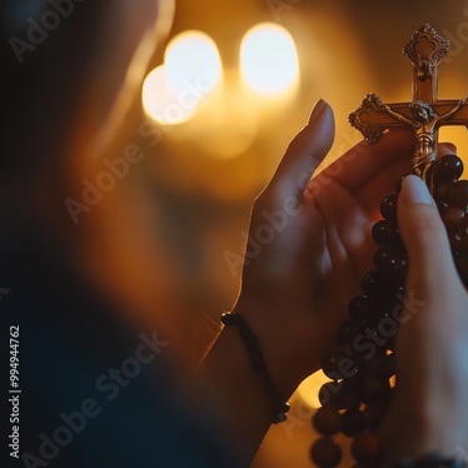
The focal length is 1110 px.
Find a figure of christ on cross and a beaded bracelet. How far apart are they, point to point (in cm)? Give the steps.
Figure of christ on cross: at (423, 129), depth ≈ 48.6 cm
Beaded bracelet: at (258, 364), depth ≈ 50.1 cm
Offset across the image ≈ 12.7 cm
Depth offset = 50.1 − 48.6 = 1.5 cm
Straight-line distance = √(offset across the image² + depth offset²) = √(12.7² + 1.5²) = 12.8 cm
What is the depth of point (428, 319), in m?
0.418
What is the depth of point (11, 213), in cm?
50.2
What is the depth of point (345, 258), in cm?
51.2
